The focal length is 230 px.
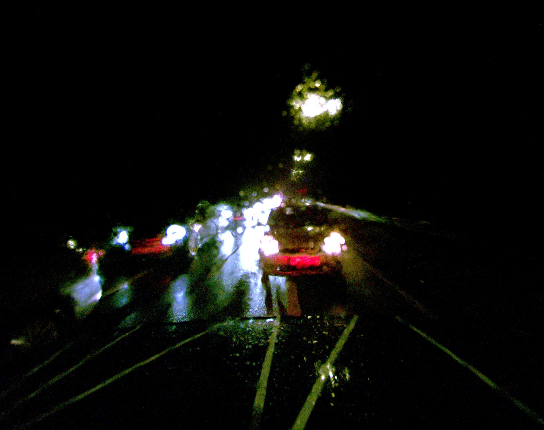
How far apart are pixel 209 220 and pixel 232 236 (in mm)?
5579

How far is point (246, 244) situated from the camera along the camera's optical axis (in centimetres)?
874

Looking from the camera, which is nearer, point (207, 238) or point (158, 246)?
point (158, 246)

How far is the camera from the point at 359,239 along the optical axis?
825cm

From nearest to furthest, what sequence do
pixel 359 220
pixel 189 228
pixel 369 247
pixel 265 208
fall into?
pixel 189 228 → pixel 369 247 → pixel 359 220 → pixel 265 208

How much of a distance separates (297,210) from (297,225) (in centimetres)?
63

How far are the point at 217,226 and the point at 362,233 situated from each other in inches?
228

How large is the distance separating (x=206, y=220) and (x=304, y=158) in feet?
150

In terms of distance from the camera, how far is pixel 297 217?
560 centimetres

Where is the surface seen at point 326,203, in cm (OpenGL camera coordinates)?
(482, 102, -2016)

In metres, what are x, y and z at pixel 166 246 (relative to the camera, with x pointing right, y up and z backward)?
(-2.60, -0.76, -5.86)

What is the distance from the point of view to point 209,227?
310 inches

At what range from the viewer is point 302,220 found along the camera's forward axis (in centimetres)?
611

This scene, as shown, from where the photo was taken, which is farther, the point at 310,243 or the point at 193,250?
the point at 193,250

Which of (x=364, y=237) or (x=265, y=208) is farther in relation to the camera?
(x=265, y=208)

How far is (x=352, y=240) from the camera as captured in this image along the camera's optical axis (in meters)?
8.33

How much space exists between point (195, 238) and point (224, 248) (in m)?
1.58

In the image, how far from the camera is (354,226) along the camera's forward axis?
35.7 ft

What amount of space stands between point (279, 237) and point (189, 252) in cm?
310

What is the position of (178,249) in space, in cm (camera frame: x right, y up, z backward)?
(-234, -84, -593)

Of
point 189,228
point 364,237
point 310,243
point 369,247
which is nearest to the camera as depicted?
point 310,243

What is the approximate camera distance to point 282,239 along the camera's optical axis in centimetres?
450

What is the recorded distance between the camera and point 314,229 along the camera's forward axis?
18.8 feet
